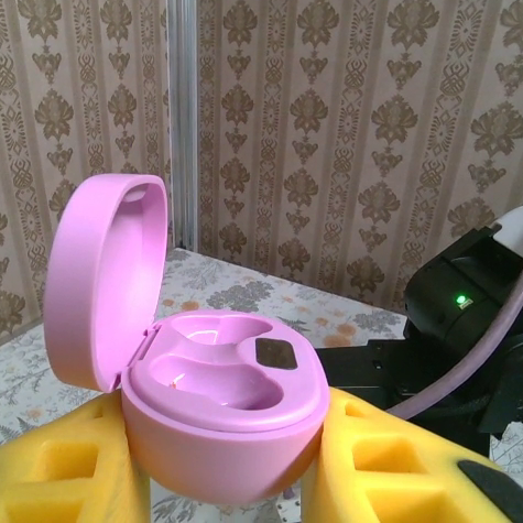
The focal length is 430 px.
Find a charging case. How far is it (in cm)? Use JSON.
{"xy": [225, 390], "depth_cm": 8.2}
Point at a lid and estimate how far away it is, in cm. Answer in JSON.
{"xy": [107, 330], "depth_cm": 8.5}
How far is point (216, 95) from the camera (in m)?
0.81
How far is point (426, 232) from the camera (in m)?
0.69
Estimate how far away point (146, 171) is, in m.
0.84
